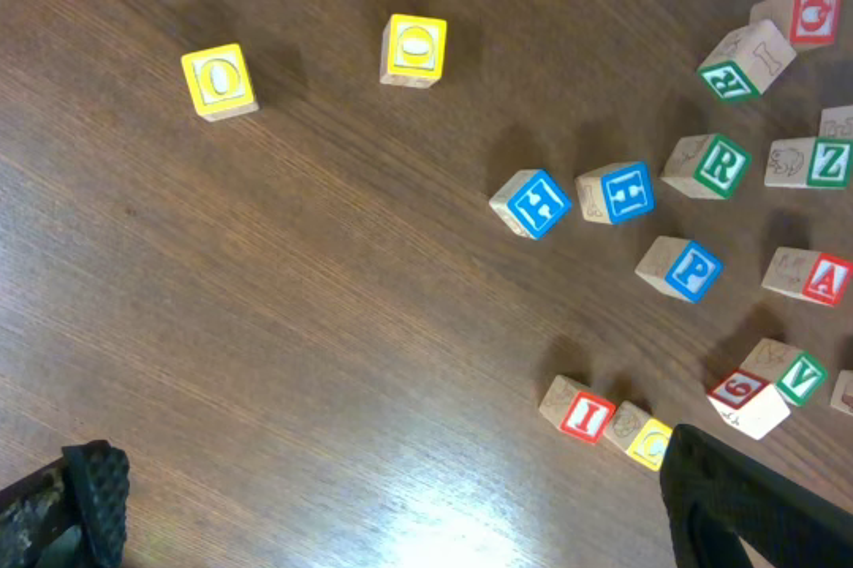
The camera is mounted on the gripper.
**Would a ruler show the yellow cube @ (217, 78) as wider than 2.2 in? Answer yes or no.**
no

